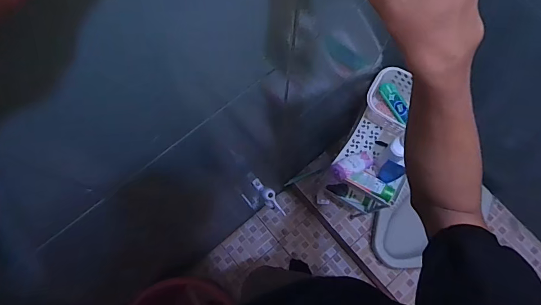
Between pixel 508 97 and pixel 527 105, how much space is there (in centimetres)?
7.8

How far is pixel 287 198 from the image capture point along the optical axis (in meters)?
1.715

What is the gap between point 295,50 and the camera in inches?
41.62

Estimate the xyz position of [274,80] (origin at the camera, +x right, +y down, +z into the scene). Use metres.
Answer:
(0.012, -0.232, 1.134)

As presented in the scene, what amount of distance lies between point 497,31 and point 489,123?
420 mm

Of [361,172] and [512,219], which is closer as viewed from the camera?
[361,172]

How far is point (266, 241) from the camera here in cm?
166.2

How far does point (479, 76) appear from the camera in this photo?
1571mm

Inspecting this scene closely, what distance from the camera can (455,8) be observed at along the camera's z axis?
194 millimetres

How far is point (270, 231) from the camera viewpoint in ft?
5.493

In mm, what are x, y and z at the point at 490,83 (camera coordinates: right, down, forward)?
(982, -308, 1579)

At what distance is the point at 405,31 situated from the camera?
8.19 inches

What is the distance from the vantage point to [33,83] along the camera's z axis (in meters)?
0.235

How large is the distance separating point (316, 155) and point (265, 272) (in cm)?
58.0

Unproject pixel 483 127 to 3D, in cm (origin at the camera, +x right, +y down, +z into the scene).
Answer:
(99.4, -11.7, 164.9)

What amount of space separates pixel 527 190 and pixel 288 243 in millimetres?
1069

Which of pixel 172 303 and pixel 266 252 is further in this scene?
pixel 266 252

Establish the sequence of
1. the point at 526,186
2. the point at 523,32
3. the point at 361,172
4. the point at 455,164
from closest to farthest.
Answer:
the point at 455,164
the point at 361,172
the point at 523,32
the point at 526,186

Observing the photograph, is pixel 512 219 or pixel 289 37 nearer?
pixel 289 37

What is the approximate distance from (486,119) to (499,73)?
22.2 centimetres

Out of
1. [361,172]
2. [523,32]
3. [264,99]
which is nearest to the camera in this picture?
[361,172]

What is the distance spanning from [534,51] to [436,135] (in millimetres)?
1446

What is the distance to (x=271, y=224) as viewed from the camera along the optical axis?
1.685m
